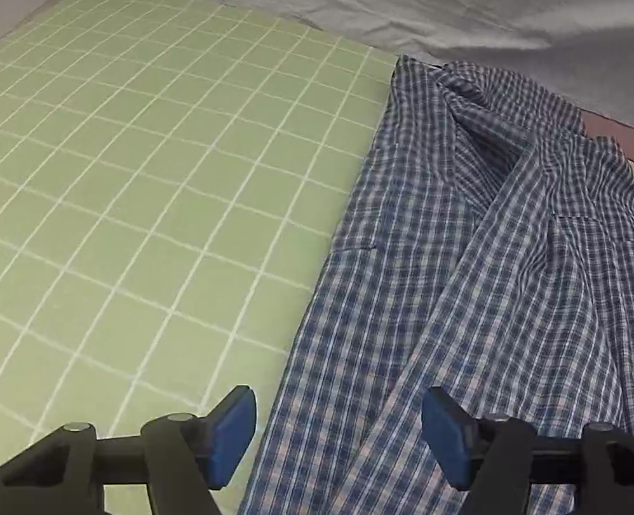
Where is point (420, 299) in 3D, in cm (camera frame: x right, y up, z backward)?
(6.1, -2.5, -27.7)

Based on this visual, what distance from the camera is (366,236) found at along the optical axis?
0.301 meters

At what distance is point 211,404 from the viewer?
9.10 inches

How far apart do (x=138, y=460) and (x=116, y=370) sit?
0.165 metres

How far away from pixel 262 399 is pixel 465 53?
45.1 centimetres

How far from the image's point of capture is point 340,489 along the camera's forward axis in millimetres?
198

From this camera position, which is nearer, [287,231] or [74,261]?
[74,261]

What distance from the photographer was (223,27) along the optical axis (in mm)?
489

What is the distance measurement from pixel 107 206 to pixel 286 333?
151 millimetres

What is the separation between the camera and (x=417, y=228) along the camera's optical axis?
1.019ft

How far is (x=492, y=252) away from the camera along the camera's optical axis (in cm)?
28.3

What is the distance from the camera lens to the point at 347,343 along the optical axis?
0.257 m

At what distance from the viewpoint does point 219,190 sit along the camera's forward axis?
0.326 metres

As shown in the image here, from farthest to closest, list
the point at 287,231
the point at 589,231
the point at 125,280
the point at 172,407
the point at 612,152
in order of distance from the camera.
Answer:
1. the point at 612,152
2. the point at 589,231
3. the point at 287,231
4. the point at 125,280
5. the point at 172,407

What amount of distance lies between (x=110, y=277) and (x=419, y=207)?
0.683ft

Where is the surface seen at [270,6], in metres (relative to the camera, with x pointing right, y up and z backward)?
(-0.060, 0.311, -0.524)

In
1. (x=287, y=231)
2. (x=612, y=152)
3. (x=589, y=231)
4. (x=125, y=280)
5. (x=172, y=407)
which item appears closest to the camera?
(x=172, y=407)

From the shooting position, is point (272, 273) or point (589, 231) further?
point (589, 231)

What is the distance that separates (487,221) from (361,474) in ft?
0.594

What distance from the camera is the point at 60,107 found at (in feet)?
1.169

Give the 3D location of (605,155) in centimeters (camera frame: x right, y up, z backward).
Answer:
(29.6, 11.0, -41.7)

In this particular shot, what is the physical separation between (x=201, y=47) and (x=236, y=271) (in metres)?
0.292
